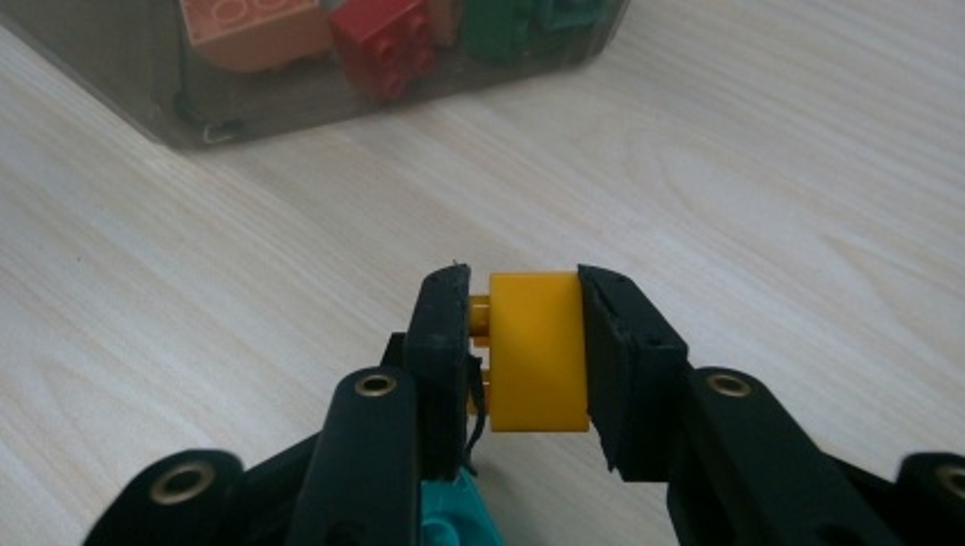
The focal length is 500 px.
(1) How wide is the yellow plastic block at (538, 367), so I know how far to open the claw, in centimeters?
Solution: 1.7 cm.
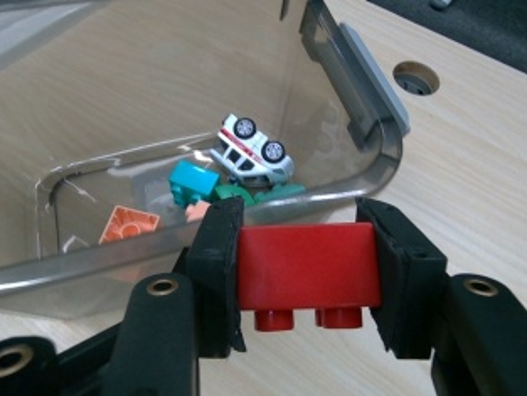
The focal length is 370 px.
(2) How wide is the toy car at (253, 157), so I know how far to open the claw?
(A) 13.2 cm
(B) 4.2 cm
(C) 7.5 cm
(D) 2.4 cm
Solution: (B)
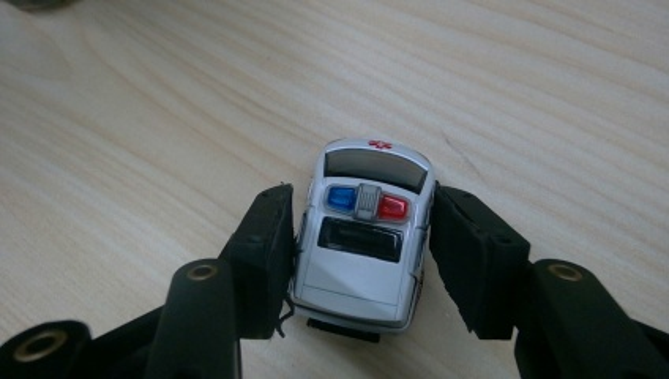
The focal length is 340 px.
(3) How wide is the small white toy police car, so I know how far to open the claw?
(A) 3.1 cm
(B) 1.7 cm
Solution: (A)
